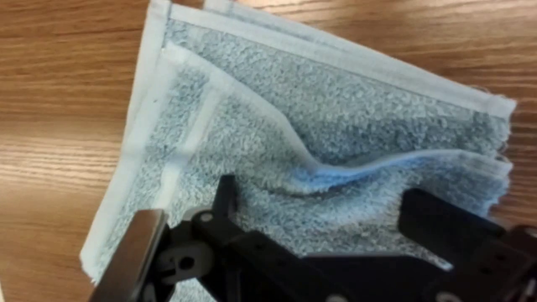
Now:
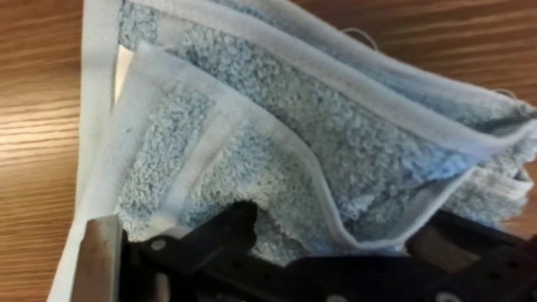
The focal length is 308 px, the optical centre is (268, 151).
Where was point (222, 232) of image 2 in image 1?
on the gripper
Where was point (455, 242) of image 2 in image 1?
on the gripper
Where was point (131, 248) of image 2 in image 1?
on the gripper
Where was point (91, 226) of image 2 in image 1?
on the gripper
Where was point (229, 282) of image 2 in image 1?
on the gripper
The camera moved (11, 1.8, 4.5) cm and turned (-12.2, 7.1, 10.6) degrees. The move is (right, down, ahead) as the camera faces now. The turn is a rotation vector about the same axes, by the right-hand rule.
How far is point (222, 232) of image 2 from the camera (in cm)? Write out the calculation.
In image 1: it moves with the camera, so can't triangulate
Depth ≈ 10.6 cm
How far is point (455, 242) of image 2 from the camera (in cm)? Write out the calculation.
In image 1: it moves with the camera, so can't triangulate
Depth ≈ 10.7 cm
